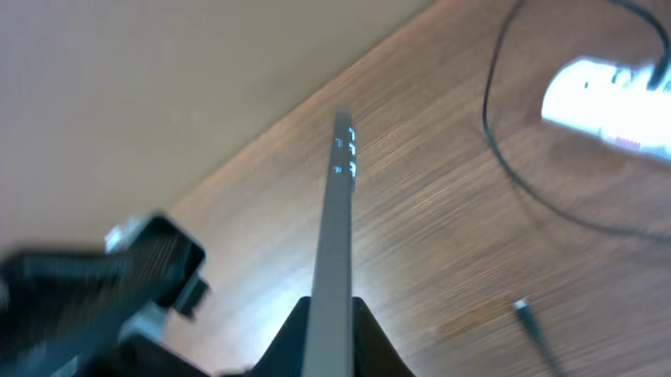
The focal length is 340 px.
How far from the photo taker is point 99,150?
0.480 meters

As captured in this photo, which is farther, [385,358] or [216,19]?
[216,19]

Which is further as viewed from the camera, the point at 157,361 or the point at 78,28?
the point at 78,28

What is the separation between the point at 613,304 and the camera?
11.77 inches

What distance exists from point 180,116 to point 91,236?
1.083 ft

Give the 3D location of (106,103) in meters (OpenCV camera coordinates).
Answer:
(-0.285, -0.107, 0.426)

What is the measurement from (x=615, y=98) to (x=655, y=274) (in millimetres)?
158

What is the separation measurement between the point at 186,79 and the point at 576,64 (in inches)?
17.94

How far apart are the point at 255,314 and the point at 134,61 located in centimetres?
35.8

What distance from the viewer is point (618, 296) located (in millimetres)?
299

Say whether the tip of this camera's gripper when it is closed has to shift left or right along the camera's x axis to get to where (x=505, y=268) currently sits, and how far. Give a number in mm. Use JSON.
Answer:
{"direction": "right", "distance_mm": 178}

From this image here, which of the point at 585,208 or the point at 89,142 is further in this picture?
the point at 89,142

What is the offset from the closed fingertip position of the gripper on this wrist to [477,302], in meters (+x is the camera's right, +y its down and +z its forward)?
(0.150, 0.084, 0.254)

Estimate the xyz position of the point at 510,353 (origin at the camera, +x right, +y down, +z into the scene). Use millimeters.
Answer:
(171, 160, 324)

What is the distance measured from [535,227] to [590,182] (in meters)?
0.068

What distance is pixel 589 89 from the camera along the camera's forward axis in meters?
0.334

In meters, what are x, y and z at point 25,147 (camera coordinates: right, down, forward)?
(-0.394, -0.052, 0.433)

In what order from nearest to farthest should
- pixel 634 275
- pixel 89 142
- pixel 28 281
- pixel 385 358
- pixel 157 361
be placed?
pixel 385 358
pixel 28 281
pixel 157 361
pixel 634 275
pixel 89 142

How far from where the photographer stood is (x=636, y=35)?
0.353 m

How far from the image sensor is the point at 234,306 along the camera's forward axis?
49.4 centimetres

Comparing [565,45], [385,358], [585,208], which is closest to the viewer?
[385,358]

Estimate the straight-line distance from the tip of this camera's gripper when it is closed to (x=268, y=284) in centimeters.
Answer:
40.6

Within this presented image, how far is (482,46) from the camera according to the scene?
0.430 metres

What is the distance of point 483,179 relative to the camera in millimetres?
383

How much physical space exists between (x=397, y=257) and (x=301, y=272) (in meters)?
0.135

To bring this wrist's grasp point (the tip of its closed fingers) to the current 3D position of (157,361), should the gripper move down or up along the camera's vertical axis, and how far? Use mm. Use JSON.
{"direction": "down", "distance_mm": 44}

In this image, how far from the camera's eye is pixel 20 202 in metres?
0.502
